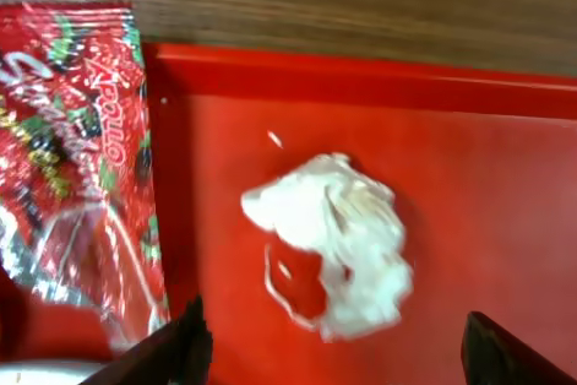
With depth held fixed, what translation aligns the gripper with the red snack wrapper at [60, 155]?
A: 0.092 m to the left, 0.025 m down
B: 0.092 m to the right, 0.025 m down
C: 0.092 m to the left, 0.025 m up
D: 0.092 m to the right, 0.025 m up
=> C: 0.092 m to the left, 0.025 m up
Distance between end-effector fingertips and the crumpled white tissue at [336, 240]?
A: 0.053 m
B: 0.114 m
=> A: 0.053 m
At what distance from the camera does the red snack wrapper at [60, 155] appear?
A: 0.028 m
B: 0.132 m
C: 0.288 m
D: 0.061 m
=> B: 0.132 m
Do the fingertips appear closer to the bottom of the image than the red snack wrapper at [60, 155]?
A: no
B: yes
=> B: yes
